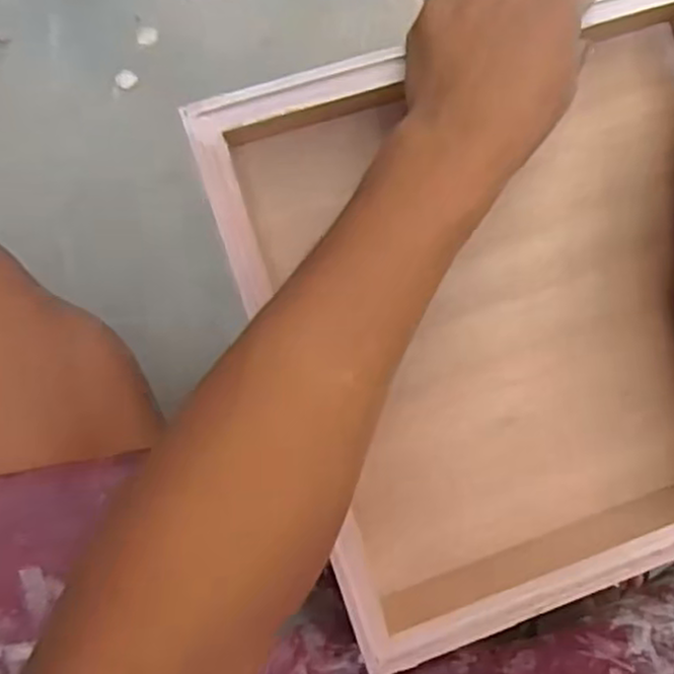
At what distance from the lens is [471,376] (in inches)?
17.13

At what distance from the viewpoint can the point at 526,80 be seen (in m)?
0.326

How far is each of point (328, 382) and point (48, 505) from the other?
0.543 ft

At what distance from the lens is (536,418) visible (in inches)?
17.57

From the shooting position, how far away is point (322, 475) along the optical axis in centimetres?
27.7

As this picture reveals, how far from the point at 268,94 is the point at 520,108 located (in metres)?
0.130

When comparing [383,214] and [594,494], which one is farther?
[594,494]

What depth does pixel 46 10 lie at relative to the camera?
618 millimetres

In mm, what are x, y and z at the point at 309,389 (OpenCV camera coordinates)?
(-8, 19, 274)

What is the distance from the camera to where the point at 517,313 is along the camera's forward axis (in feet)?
1.422

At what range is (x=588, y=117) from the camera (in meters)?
0.419

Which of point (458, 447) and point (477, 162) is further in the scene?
point (458, 447)

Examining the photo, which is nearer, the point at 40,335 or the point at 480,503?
the point at 40,335

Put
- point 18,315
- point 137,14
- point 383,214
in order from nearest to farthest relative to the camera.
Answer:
1. point 383,214
2. point 18,315
3. point 137,14

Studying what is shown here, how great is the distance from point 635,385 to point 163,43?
1.567 ft

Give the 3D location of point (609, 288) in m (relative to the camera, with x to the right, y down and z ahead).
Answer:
(0.173, -0.031, 0.433)

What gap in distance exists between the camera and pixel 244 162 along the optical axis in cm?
41.2

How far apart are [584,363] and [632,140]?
0.468 ft

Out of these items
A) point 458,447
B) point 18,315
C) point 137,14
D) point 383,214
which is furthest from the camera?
point 137,14

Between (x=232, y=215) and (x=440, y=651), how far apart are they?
25.3 cm

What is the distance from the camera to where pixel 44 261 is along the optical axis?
1.948 feet

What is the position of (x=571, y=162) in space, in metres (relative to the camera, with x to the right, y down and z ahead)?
(0.145, -0.108, 0.422)

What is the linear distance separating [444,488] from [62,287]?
0.348m
